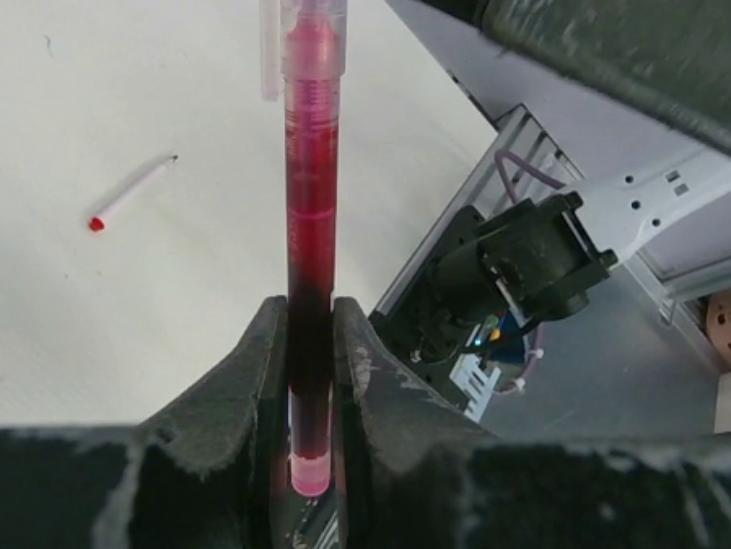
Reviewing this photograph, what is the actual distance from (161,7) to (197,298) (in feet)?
0.81

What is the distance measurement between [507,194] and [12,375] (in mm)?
508

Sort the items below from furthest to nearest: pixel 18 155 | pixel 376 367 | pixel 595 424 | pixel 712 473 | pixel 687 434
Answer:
pixel 687 434 → pixel 595 424 → pixel 18 155 → pixel 376 367 → pixel 712 473

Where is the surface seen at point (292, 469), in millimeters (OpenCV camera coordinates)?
(-17, 45, 151)

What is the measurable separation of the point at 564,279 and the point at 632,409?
29.7 centimetres

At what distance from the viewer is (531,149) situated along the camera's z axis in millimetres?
747

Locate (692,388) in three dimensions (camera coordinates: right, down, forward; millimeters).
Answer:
(377, 130, 768)

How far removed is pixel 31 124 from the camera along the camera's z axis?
39.4 cm

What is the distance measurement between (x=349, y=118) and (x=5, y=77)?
0.29 metres

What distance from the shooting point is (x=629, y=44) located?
91 millimetres

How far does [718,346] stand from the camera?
821 millimetres

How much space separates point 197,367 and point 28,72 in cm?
22.9

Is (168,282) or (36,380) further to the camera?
(168,282)

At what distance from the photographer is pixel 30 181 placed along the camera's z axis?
0.38 metres

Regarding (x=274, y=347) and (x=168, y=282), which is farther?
(x=168, y=282)

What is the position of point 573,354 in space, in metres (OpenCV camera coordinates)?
(0.207, 0.079, 0.656)

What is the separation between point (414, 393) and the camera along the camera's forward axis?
0.303 feet

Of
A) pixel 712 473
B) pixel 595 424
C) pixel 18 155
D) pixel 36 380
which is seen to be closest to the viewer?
pixel 712 473

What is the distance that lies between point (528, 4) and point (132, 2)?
475mm

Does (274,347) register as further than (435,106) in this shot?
No

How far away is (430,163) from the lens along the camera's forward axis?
2.057 ft

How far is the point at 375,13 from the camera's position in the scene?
2.171ft

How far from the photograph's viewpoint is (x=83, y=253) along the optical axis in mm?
388
